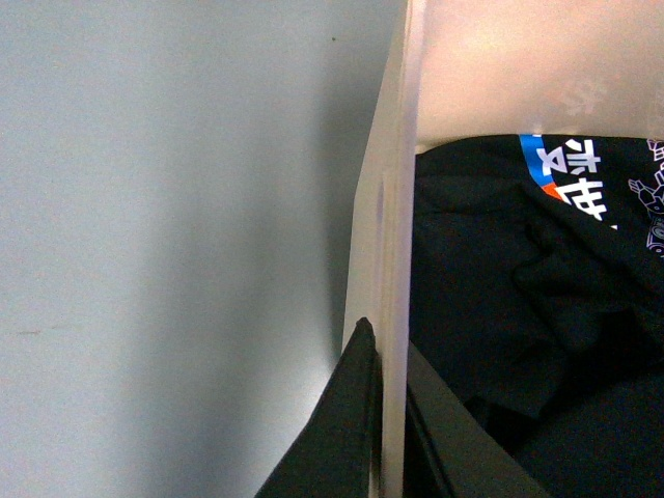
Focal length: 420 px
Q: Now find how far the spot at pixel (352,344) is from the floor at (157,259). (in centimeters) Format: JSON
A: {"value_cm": 24.9}
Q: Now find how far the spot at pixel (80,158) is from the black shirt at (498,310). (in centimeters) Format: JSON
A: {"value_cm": 31.2}
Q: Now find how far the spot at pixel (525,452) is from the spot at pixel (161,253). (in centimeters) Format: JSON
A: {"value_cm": 26.2}
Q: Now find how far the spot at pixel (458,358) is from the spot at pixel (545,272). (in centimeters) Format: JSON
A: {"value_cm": 7.6}
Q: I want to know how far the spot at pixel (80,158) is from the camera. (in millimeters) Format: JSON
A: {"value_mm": 306}
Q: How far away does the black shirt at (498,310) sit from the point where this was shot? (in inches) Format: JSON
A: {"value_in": 9.9}
